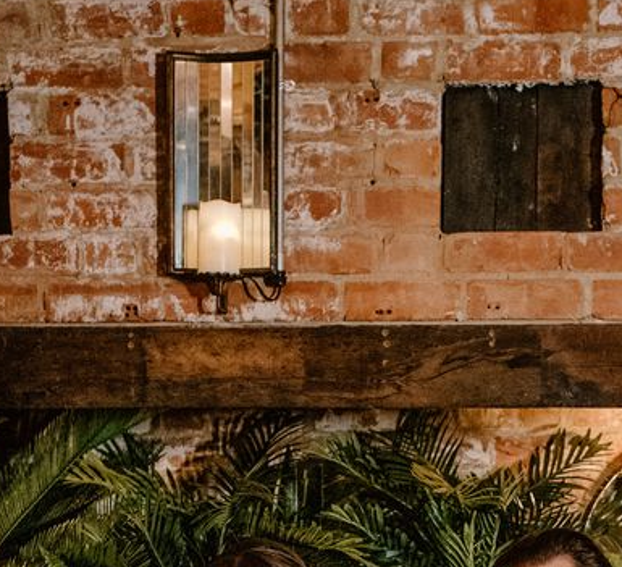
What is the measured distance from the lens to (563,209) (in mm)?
4050

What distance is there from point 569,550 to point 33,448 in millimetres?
2048

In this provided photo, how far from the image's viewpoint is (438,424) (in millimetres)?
4409

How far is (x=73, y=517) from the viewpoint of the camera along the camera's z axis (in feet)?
13.7

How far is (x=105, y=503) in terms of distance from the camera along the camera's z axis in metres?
4.21

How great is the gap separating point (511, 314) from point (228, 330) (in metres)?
0.90

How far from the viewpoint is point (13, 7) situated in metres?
4.30

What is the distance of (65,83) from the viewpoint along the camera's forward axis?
426cm

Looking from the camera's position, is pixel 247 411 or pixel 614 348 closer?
pixel 614 348

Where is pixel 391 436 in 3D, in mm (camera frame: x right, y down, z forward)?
(281, 536, 4388)

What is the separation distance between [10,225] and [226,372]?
2.99 feet

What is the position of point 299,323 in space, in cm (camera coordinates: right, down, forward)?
(-4, 13, 405)

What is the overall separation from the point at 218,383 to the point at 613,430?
142cm

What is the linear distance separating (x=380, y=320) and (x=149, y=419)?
3.11 feet

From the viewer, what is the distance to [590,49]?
399cm

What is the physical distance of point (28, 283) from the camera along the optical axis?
167 inches

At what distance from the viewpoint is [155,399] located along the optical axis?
13.3 feet

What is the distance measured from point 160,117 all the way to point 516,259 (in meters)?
1.23

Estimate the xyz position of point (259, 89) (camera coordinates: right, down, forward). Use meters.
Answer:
(-0.16, -0.61, 4.10)
